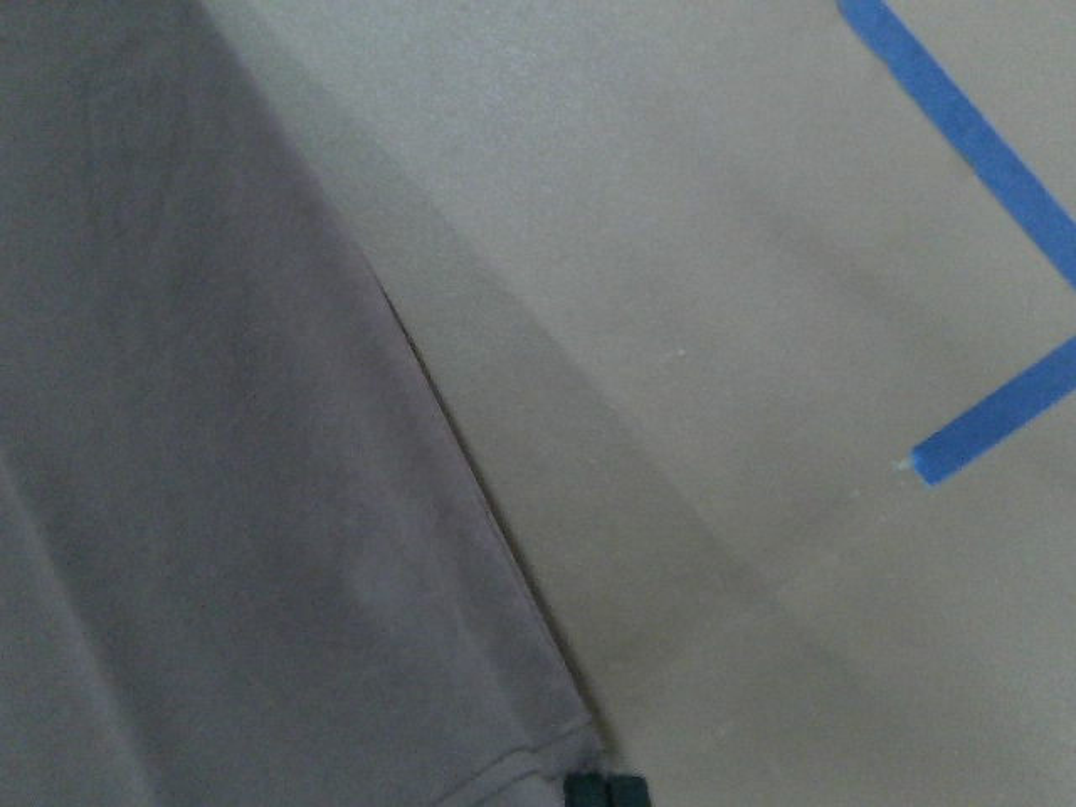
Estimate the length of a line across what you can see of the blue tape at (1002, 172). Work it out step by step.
Physical span ≈ 1.0 cm
Opposite edges: (953, 147), (985, 120)
Span in the image = √((985 - 953)² + (147 - 120)²) = 42 px
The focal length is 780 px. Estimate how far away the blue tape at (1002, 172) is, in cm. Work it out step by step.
Depth = focal length · physical span / span in the image = 780 · 1.0 / 42 = 18.6 cm
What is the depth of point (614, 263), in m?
0.201
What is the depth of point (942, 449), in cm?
18.4
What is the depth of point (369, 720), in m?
0.197
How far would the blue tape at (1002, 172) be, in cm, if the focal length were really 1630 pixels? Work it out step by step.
Depth = focal length · physical span / span in the image = 1630 · 1.0 / 42 = 38.8 cm
